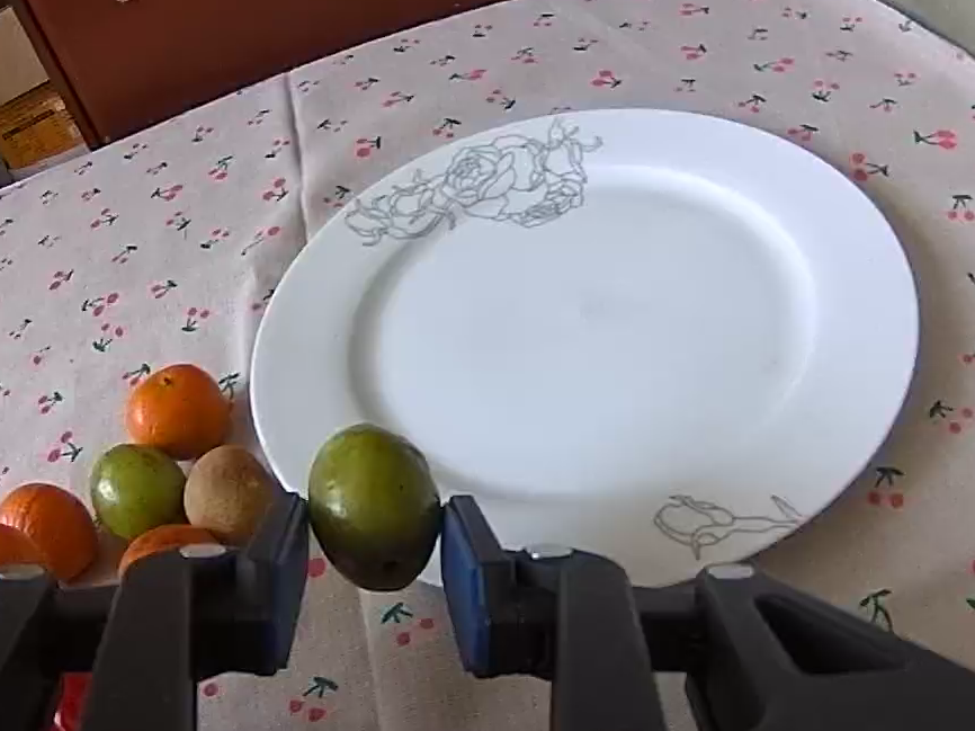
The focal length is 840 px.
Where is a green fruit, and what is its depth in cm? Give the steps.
Pixel: (373, 520)
Edge pixels: (343, 428), (405, 588)
Apparent size = √((405 − 343)² + (588 − 428)²) = 172 px
Physical size ≈ 3.0 cm
Depth = focal length × physical size / apparent size = 840 × 3.0 / 172 = 14.7 cm
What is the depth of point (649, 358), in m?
0.232
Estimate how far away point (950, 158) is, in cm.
25.0
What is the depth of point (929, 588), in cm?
15.5
